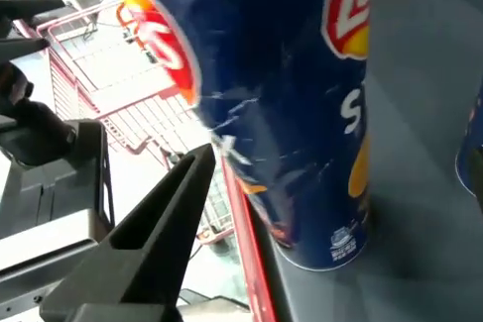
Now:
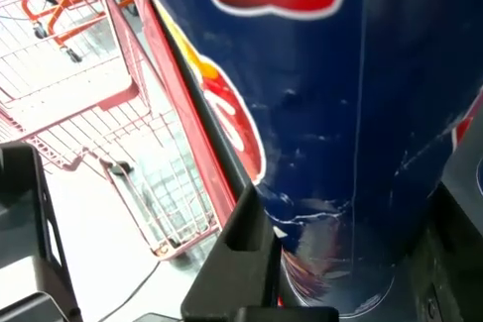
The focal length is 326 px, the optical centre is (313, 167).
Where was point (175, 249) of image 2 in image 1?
[215, 234]
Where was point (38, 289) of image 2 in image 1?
[88, 236]
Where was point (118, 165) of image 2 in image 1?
[176, 155]
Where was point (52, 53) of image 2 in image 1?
[132, 52]
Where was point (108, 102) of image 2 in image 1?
[166, 92]
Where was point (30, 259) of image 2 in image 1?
[86, 211]
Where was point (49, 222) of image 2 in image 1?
[105, 185]
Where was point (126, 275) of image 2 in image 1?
hidden
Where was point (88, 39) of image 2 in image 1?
hidden
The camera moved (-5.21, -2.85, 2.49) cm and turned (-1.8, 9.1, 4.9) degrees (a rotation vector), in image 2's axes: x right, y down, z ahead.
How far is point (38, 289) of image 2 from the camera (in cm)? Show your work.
Same point in image 1: (88, 236)
Lens distortion: small
Without the rotation = (88, 236) rotated by (1.8, -9.1, -4.9) degrees = (11, 258)
Parallax in y = 258 - 289 = -31 px
Pixels from centre = 258 - 167 = 91 px
Depth = (focal length * move down - pixels from centre * move ahead) / parallax = (326 * (-2.85) - 91 * 2.49) / (-31) = (-929.1 - 226.59) / (-31) = -1155.69 / (-31) = 37.3 cm
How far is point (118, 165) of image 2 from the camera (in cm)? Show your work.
Same point in image 1: (176, 155)
Lens distortion: small
Without the rotation = (176, 155) rotated by (1.8, -9.1, -4.9) degrees = (109, 158)
Parallax in x = 109 - 118 = -9 px, too small to triangulate
Depth ≈ 132.3 cm
